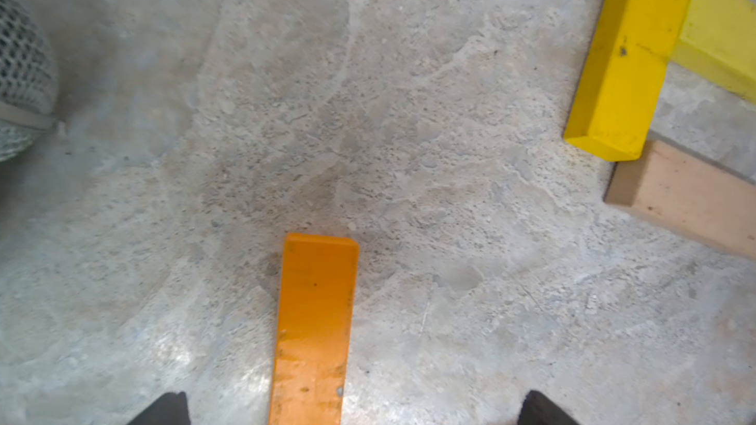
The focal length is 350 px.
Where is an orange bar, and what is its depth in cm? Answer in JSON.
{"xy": [319, 259], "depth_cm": 12.8}
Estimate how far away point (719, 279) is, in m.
0.18
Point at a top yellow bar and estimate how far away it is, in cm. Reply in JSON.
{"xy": [647, 0], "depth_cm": 14.5}
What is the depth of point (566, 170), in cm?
16.0
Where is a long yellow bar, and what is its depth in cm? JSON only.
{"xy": [740, 45], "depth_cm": 15.6}
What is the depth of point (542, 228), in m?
0.16
